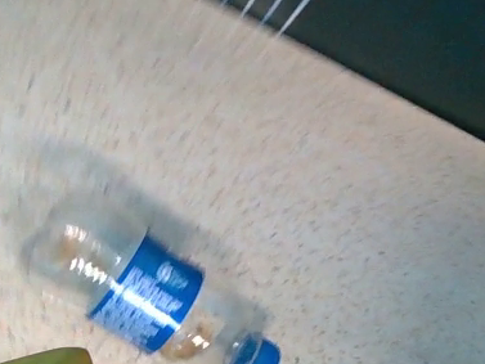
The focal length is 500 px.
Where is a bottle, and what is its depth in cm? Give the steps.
Location: (153, 299)
Endpoints: (126, 338), (185, 262)
Span in the image = √((185 − 126)² + (338 − 262)²) = 96 px
Physical span ≈ 5.0 cm
Depth = focal length × physical span ÷ span in the image = 500 × 5.0 ÷ 96 = 26.0 cm
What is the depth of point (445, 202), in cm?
48.6
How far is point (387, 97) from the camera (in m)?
0.491
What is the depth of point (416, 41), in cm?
43.7
